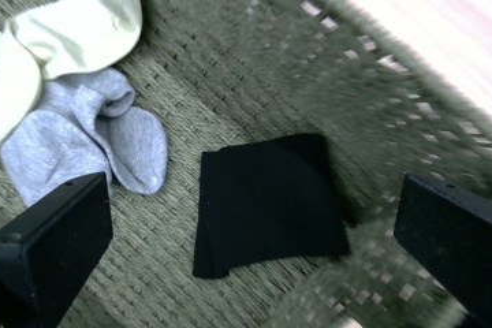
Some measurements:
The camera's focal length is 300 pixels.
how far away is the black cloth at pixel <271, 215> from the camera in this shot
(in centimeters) approx. 19.8 cm
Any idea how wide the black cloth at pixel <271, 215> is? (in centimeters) approx. 9.5 cm
